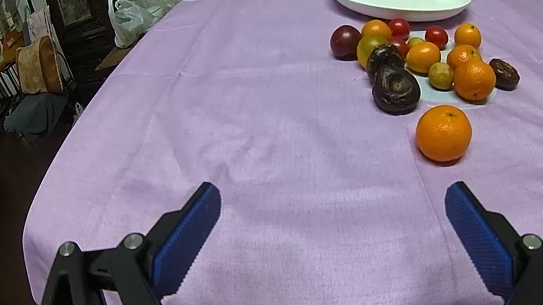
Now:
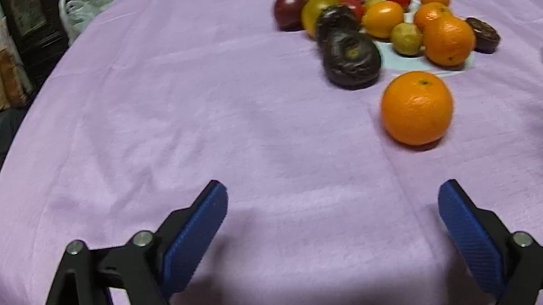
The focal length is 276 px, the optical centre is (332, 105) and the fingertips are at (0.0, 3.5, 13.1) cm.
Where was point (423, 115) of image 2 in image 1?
[447, 139]
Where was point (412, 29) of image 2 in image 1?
[445, 68]
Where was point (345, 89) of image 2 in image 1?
[389, 114]
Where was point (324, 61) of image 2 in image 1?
[373, 90]
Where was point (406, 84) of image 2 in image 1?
[436, 114]
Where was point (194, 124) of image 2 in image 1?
[265, 132]
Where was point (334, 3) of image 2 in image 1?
[384, 42]
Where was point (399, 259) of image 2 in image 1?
[422, 239]
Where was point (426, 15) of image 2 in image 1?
[458, 56]
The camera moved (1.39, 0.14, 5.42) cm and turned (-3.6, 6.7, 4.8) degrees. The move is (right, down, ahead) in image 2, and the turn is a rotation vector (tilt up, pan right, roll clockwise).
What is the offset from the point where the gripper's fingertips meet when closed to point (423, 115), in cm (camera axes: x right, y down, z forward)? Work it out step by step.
Match in image 1: (447, 139)
Lens distortion: too large to triangulate
Estimated depth ≈ 14.5 cm
Right of the camera ≈ 5.0 cm
Down from the camera ≈ 0.5 cm
Offset = (right, down, depth) − fingertips = (5.0, 0.5, 14.5) − (0.0, 3.5, 13.1) = (5.0, -3.0, 1.4) cm
Would closing now pinch that exact spot? no
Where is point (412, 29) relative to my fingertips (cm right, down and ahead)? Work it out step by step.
Match in image 1: (445, 68)
Lens distortion: too large to triangulate
Estimated depth ≈ 21.8 cm
Right of the camera ≈ 6.7 cm
Down from the camera ≈ -6.4 cm
Offset = (right, down, depth) − fingertips = (6.7, -6.4, 21.8) − (0.0, 3.5, 13.1) = (6.7, -9.9, 8.7) cm
Would closing now pinch that exact spot? no
